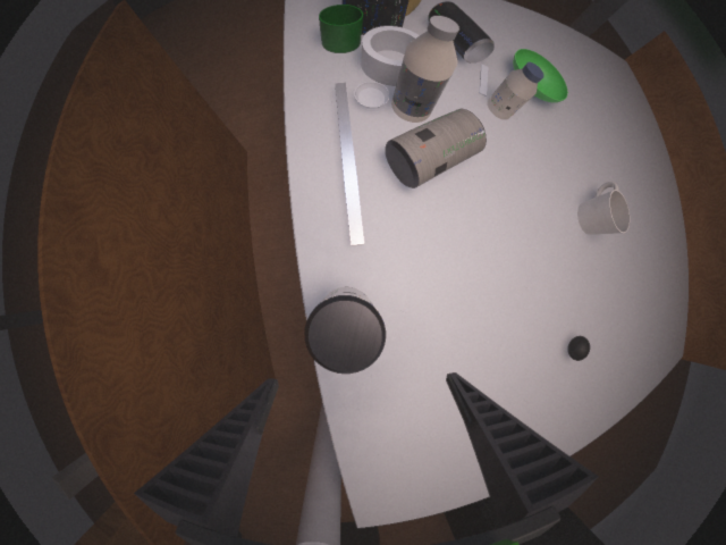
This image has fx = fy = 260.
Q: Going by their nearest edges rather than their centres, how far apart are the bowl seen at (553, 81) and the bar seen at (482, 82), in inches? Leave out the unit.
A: 1.9
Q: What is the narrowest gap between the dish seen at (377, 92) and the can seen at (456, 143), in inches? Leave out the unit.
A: 2.6
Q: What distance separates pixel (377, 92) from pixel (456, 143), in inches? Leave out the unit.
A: 6.1
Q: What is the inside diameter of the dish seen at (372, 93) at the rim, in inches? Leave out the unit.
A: 1.9
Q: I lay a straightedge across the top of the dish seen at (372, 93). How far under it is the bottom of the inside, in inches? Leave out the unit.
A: 0.3
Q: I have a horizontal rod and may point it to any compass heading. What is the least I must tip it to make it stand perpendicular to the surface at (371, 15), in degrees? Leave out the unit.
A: 0
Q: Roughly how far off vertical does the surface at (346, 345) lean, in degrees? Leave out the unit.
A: 90
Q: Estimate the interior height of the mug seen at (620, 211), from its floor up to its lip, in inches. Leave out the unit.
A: 2.8
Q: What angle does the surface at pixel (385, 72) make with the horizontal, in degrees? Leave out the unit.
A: 90
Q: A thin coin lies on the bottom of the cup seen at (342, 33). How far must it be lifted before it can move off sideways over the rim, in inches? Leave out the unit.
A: 2.2
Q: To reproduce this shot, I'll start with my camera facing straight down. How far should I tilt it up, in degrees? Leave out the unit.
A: 3
